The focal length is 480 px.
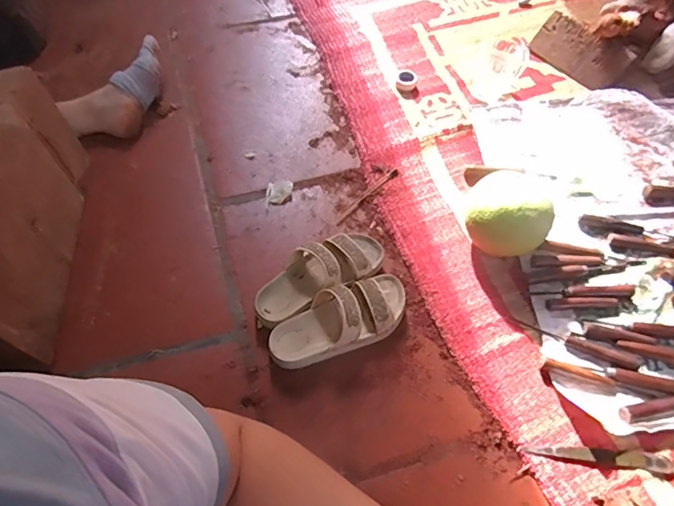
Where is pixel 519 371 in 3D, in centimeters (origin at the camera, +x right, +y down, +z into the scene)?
(27.4, 17.8, 71.7)

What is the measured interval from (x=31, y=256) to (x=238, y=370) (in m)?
0.34

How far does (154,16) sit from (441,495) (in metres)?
1.15

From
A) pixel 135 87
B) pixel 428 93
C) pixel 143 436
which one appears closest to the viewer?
pixel 143 436

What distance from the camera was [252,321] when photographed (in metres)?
0.75

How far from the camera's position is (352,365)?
714mm

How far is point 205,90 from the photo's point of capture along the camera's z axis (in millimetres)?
1013

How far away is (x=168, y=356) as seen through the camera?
702 millimetres

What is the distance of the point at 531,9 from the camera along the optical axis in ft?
3.87

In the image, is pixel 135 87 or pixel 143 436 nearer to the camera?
pixel 143 436

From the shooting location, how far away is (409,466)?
64.2 centimetres

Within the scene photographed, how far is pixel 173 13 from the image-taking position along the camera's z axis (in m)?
1.14

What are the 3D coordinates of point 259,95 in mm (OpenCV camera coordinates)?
(-166, -334, 1023)

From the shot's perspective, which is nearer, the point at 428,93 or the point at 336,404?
the point at 336,404

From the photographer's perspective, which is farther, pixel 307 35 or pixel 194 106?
pixel 307 35

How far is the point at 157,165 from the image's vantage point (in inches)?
35.49

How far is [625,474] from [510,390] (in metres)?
0.17

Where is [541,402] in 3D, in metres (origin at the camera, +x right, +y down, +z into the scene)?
(0.297, 0.219, 0.696)

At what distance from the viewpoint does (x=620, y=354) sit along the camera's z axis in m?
0.73

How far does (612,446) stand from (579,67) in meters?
0.78

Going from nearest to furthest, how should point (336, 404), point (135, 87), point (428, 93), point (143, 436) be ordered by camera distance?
point (143, 436) → point (336, 404) → point (135, 87) → point (428, 93)

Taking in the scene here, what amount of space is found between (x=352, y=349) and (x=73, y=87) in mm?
847

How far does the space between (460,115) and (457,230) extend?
278mm
